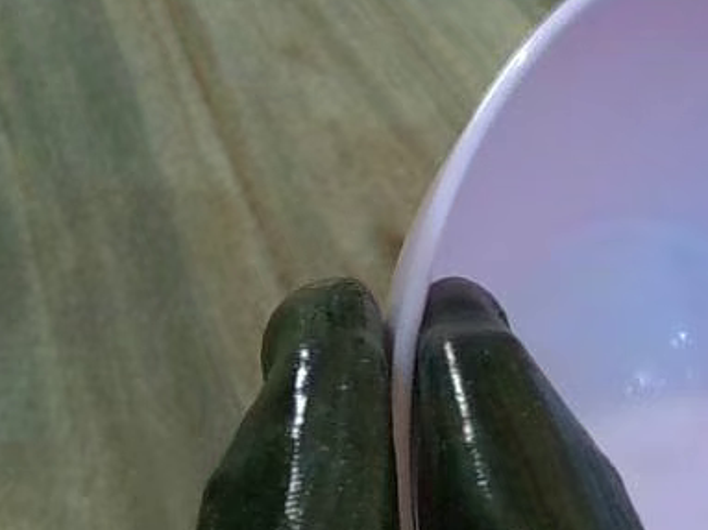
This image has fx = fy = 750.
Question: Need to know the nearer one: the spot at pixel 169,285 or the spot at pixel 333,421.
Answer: The spot at pixel 333,421

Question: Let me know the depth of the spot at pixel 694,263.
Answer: ~134 mm

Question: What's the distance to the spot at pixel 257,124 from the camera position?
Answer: ~220 mm

